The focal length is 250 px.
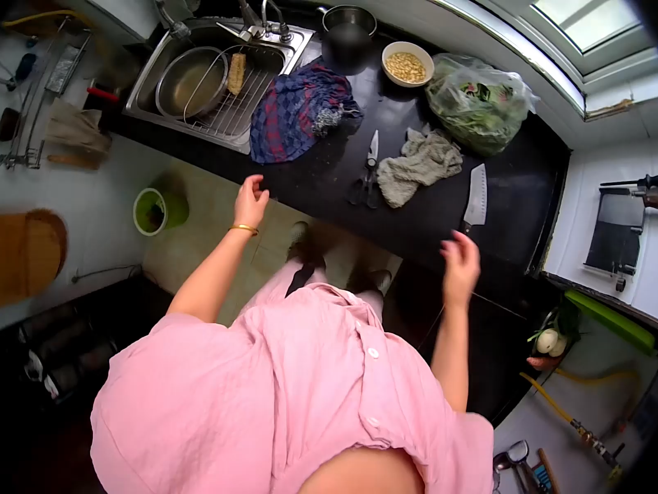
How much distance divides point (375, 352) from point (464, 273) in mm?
254

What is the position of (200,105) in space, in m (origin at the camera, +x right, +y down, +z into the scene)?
(-0.398, -0.438, 0.621)

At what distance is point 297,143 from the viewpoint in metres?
0.578

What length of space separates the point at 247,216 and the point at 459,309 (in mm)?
443

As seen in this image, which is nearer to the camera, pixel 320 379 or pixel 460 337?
pixel 320 379

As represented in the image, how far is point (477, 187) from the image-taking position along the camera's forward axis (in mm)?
582

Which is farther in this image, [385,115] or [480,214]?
[385,115]

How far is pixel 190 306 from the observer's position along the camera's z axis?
33.1cm

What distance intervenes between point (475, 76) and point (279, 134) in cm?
47.9

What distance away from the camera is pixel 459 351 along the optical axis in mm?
379

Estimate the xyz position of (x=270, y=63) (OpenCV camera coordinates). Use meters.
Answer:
(-0.185, -0.597, 0.650)

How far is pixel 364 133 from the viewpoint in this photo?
57.4cm

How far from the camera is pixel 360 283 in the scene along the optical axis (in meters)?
1.310

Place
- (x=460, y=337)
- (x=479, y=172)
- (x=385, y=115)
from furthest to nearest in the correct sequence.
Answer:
1. (x=385, y=115)
2. (x=479, y=172)
3. (x=460, y=337)

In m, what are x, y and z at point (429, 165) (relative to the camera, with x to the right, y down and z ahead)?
(0.243, -0.192, 0.550)

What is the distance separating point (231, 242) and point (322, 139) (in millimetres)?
334

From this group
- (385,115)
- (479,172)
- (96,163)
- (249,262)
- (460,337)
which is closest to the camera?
(460,337)

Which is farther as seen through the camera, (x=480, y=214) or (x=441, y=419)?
(x=480, y=214)

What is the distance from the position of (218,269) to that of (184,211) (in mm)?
1156

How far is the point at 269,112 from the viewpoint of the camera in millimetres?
564

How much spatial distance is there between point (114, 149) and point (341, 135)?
920 mm

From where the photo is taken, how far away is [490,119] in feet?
1.465

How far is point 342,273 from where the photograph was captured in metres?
1.329
